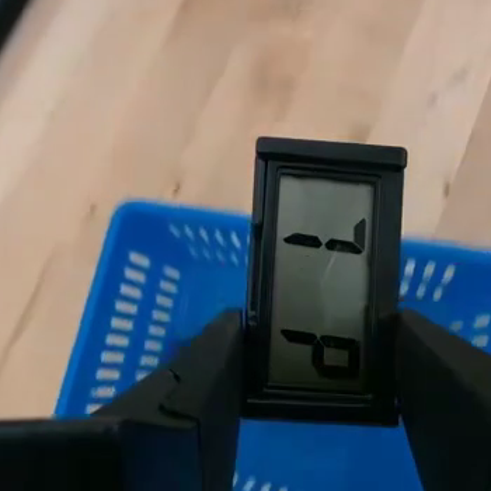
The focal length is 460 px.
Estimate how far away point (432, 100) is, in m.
0.242
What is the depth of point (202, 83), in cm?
27.5
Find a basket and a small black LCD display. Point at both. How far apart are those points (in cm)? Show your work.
Basket: pixel (150, 324), depth: about 21.2 cm
Small black LCD display: pixel (327, 281), depth: about 9.9 cm
Gap across the image: about 7.5 cm
Depth gap = 21.2 - 9.9 = 11.3 cm
Distance = sqrt(gap across the image^2 + depth gap^2) = sqrt(7.5^2 + 11.3^2) = 13.6 cm
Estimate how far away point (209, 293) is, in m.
0.230
